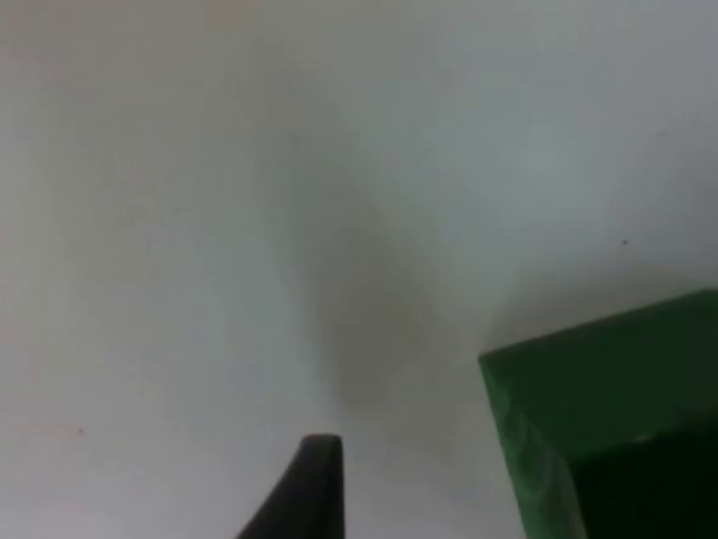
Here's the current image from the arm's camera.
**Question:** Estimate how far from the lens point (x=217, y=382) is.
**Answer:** 146 mm.

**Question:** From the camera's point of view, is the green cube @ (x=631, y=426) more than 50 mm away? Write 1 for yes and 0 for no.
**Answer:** 1

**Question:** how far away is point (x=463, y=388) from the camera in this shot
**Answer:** 150 mm.

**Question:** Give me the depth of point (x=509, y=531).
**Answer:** 154 mm.

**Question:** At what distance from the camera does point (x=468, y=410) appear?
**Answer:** 150 mm.

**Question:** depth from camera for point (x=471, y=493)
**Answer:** 153 mm.

